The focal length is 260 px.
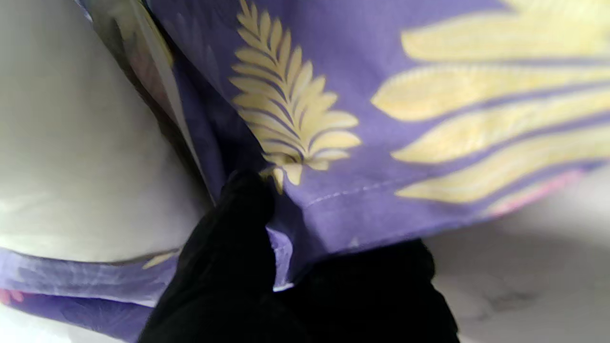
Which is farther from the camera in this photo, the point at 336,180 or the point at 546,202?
the point at 336,180

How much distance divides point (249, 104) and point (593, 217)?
101 millimetres

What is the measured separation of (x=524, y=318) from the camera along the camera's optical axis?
3.30 inches

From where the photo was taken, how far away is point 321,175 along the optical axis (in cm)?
9.0

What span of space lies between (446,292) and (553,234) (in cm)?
4.6

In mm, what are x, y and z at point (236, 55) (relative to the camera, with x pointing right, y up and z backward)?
(-23, 45, -93)

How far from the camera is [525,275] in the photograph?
78mm

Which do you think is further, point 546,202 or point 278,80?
point 278,80

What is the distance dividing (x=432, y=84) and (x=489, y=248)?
0.179 ft

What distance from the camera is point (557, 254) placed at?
69 millimetres

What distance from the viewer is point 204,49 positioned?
96 millimetres

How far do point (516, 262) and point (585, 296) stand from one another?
1.6cm

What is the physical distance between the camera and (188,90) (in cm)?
10.7

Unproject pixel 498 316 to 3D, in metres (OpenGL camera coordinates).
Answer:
(0.070, -0.047, -0.090)

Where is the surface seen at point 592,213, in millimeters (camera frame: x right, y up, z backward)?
(70, -7, -60)

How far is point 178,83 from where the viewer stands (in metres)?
0.10

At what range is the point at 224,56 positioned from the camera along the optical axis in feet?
0.31

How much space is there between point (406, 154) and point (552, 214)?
0.126 feet

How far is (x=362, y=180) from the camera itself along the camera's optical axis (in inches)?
3.37
